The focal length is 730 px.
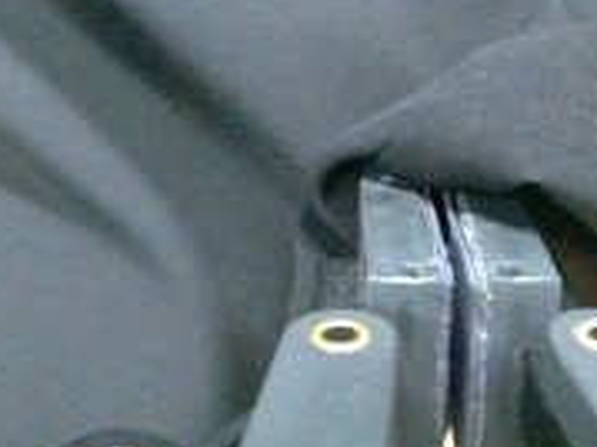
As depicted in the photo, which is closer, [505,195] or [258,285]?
[505,195]

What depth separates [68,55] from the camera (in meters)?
0.166

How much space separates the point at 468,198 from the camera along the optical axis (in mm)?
93

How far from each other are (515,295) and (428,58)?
0.060 meters

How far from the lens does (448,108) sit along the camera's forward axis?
3.53 inches

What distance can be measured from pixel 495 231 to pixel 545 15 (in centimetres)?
6.3

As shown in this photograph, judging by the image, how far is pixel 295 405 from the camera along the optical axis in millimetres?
64

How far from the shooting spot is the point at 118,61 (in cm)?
16.4

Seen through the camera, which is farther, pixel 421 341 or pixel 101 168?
pixel 101 168

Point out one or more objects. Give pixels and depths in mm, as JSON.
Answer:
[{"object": "trousers", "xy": [591, 75], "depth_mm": 92}]

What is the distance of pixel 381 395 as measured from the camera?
0.064 meters

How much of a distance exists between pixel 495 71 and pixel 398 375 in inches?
1.71

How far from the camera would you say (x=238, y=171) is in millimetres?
147

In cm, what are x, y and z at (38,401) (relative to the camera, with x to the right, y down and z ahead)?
(-4.5, 3.1, 13.3)

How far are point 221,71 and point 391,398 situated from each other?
8.2cm

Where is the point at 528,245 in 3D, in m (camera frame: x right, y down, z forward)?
(0.027, 0.003, 0.083)

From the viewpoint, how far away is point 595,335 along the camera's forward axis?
0.071 metres

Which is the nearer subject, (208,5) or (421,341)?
(421,341)
